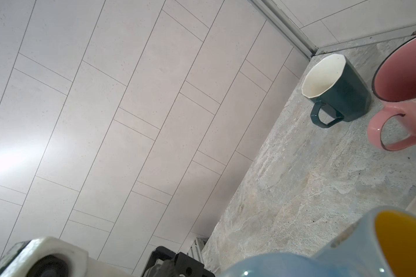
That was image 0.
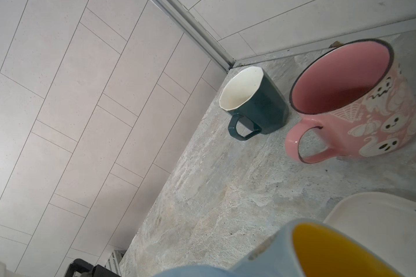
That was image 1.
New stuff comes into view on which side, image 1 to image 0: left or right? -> left
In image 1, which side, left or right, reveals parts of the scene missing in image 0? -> right
